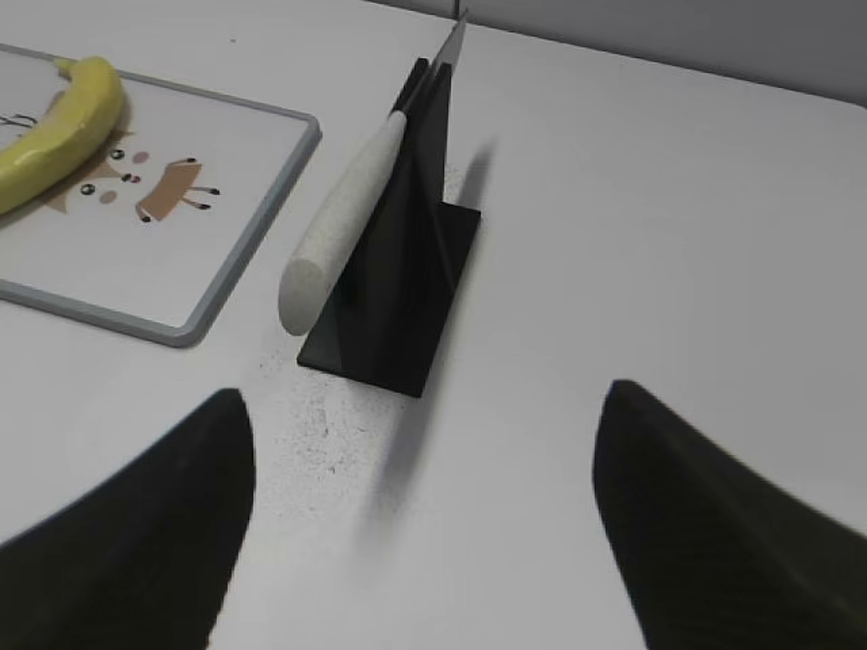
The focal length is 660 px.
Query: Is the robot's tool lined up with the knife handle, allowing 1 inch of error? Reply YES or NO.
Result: NO
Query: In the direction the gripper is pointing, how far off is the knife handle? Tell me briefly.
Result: Looking down the gripper's axis, the fingertips are behind the knife handle by 5.7 inches.
